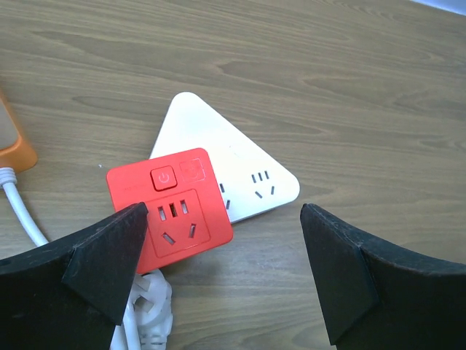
Q1. If you tore the picture into two strips with a vertical tear separating the white triangular power strip from the glossy red square socket block at [177, 186], which strip would the glossy red square socket block at [177, 186] be on, the left or right strip?
A1. Left.

Q2. After a horizontal flip of the image, would the white triangular power strip sit on the right side of the glossy red square socket block at [177, 186]?
A2. No.

